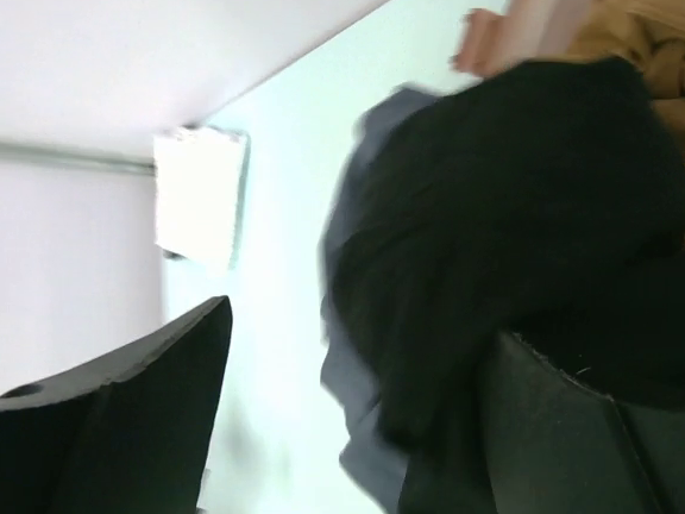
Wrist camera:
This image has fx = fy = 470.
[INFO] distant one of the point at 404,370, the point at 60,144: The point at 60,144
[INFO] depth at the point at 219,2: 465mm
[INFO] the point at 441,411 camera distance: 130mm
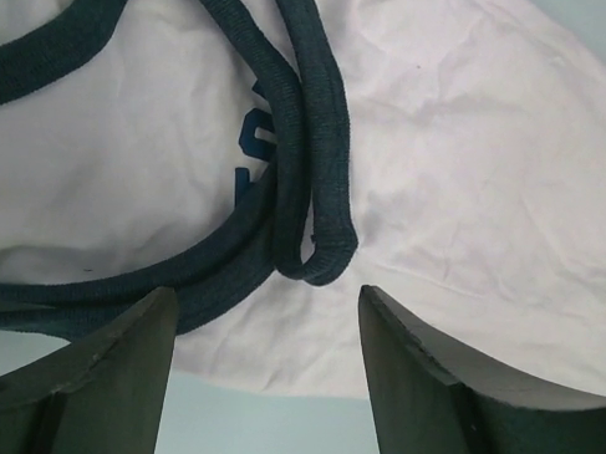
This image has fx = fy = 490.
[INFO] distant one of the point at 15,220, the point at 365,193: The point at 365,193
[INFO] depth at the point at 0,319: 155mm
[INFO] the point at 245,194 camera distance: 203mm
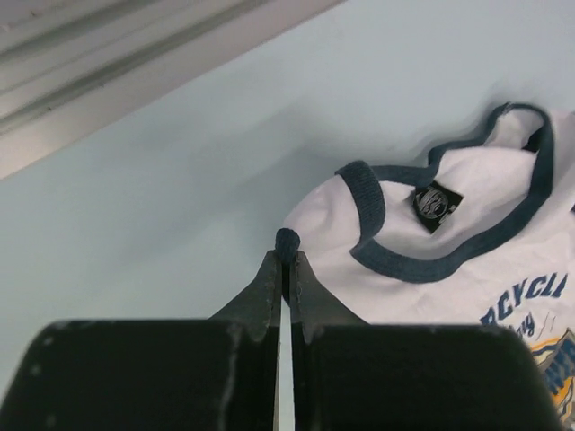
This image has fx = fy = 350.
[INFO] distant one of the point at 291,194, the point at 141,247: The point at 291,194
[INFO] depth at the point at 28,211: 166mm
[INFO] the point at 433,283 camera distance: 264mm
